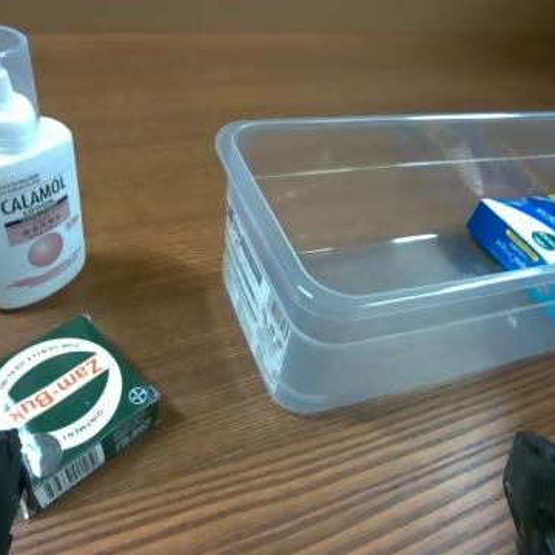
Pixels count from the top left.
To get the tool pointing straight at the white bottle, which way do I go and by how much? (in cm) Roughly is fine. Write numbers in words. Left: eleven centimetres; up: two centimetres
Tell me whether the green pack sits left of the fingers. Yes
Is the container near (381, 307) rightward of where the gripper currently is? Yes
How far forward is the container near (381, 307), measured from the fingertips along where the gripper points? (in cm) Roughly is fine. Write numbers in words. Nine centimetres
